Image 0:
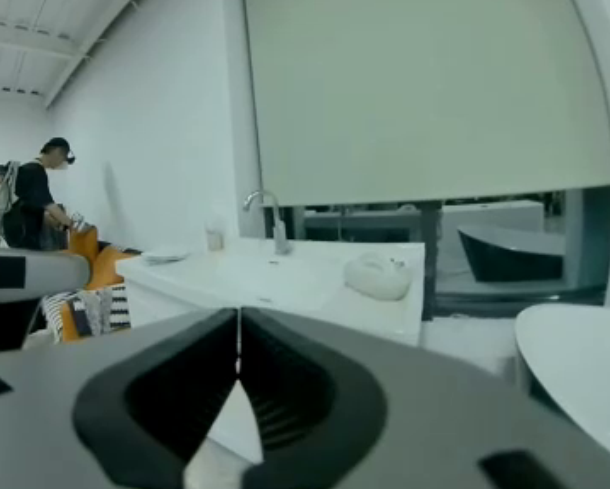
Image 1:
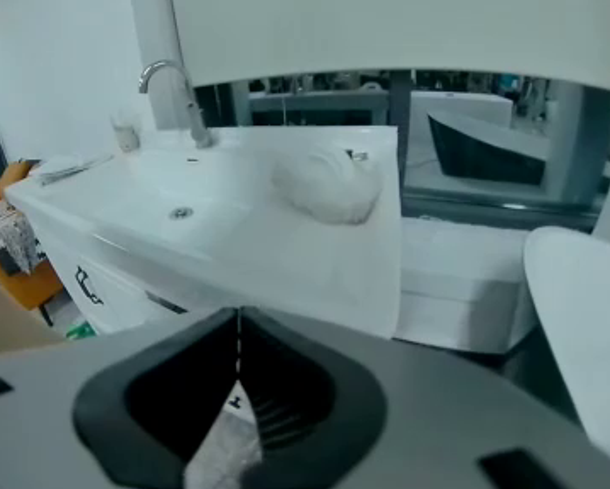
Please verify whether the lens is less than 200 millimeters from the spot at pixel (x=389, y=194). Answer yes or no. No.
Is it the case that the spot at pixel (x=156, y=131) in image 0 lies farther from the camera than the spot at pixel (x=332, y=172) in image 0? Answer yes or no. Yes.
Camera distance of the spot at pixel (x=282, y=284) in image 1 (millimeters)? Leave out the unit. 244
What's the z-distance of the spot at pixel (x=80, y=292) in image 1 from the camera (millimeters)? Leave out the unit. 656
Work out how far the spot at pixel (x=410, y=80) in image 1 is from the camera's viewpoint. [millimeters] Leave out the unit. 629
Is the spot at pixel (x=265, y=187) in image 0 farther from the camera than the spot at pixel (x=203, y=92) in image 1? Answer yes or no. Yes.
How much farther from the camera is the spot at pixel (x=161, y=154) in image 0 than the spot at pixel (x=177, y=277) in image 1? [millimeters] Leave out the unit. 1048
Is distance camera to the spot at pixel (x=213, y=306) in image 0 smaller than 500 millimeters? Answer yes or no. No.
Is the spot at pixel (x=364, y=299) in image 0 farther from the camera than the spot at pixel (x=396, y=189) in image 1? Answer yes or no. Yes.
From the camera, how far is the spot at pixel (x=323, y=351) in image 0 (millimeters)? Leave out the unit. 75
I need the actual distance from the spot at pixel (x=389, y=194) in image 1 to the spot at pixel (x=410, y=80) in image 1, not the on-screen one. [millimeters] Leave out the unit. 504
